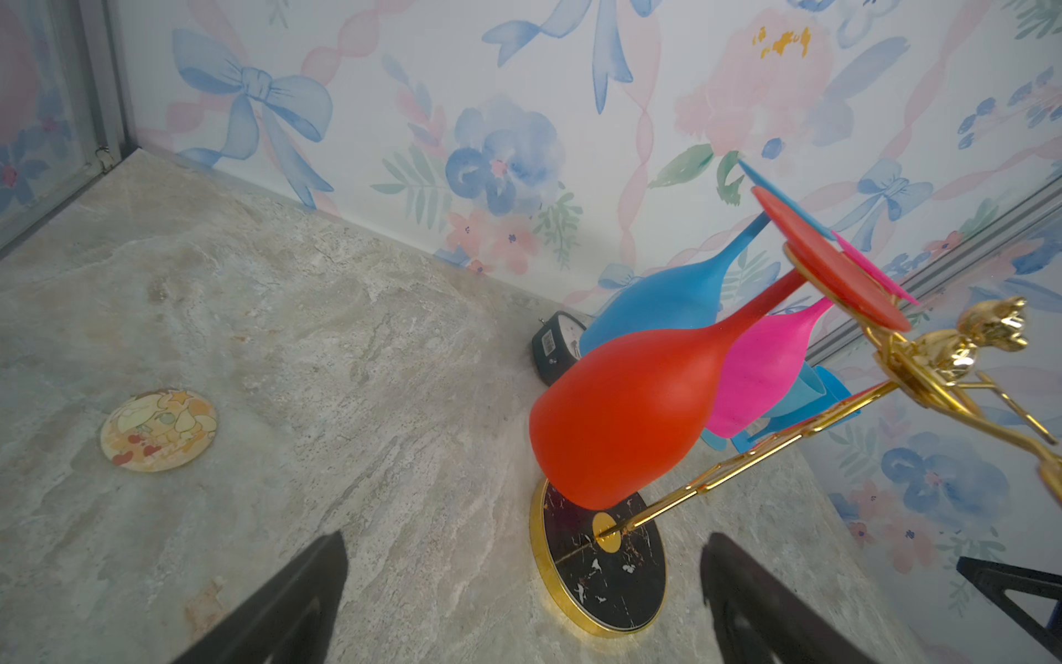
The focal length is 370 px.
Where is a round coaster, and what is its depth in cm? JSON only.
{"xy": [160, 430], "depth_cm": 25.4}
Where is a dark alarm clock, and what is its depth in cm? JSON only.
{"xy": [555, 344], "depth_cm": 47.1}
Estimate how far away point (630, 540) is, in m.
0.38
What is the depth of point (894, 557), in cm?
66.5
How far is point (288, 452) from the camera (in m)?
0.29
